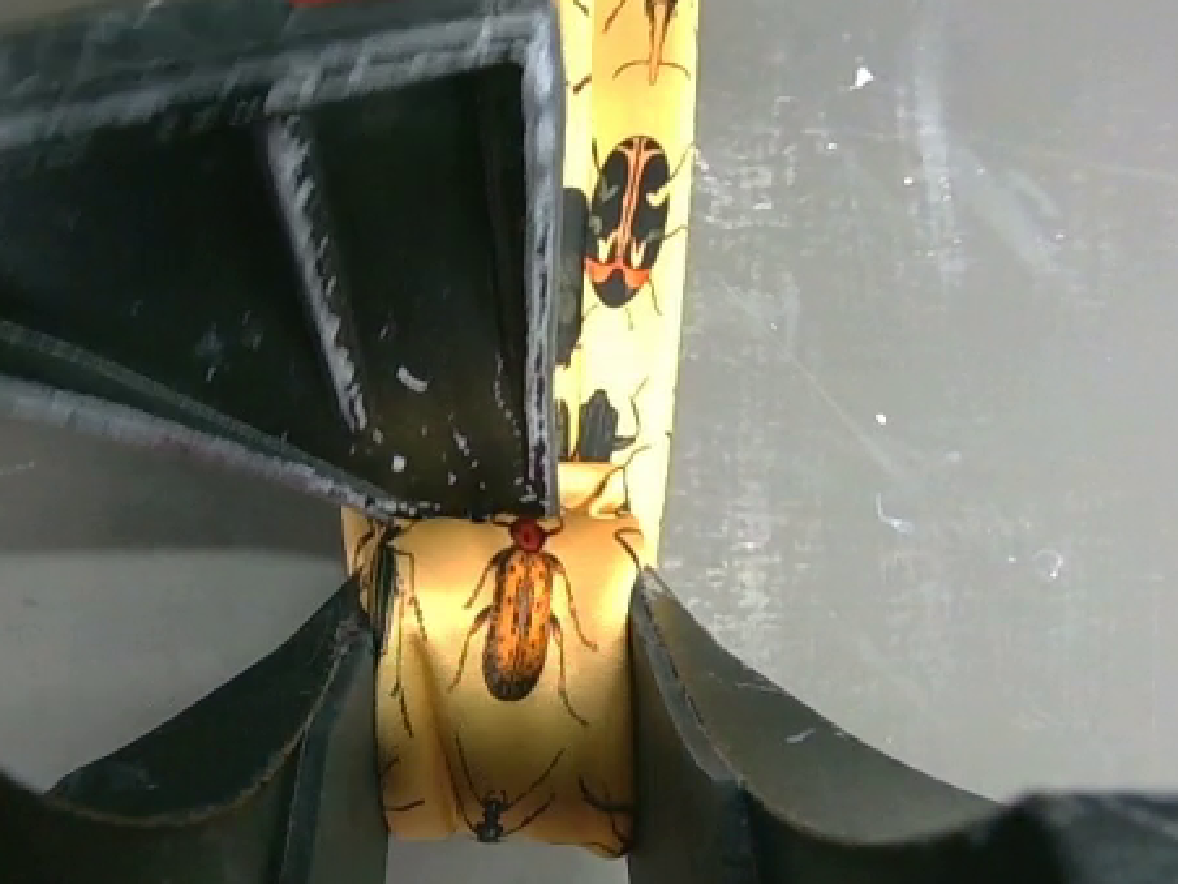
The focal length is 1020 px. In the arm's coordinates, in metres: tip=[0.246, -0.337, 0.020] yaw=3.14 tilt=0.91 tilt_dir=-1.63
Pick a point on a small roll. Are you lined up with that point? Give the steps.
Small roll: at (514, 731)
Going straight down, the gripper lands at: (507, 589)
Gap right in the picture ≈ -0.001 m
Gap up in the picture ≈ -0.016 m
Picture right, in the arm's axes = (cos(yaw), sin(yaw)) = (cos(3.14), sin(3.14)) = (-1.000, 0.002)
Picture up, in the arm's axes = (-sin(yaw), cos(yaw)) = (-0.002, -1.000)
Move = gap right × picture right + gap up × picture up = -0.001 × (-1.000, 0.002) + (-0.016) × (-0.002, -1.000) = (0.001, 0.016) m
Goal = tip + move = (0.246, -0.337) + (0.001, 0.016) = (0.247, -0.321) m
Length of the move = √(0.001² + 0.016²) = 0.016 m
Lined up (within 0.02 m)? 0.016 < 0.02, so yes
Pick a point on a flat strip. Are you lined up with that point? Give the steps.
Flat strip: at (639, 222)
Going straight down, the gripper lands at: (507, 589)
Gap right in the picture ≈ 0.020 m
Gap up in the picture ≈ 0.054 m
Picture right, in the arm's axes = (cos(yaw), sin(yaw)) = (cos(3.14), sin(3.14)) = (-1.000, 0.002)
Picture up, in the arm's axes = (-sin(yaw), cos(yaw)) = (-0.002, -1.000)
Move = gap right × picture right + gap up × picture up = 0.020 × (-1.000, 0.002) + 0.054 × (-0.002, -1.000) = (-0.020, -0.054) m
Goal = tip + move = (0.246, -0.337) + (-0.020, -0.054) = (0.226, -0.391) m
Length of the move = √((-0.020)² + (-0.054)²) = 0.058 m
Lined up (within 0.02 m)? 0.058 ≥ 0.02, so no
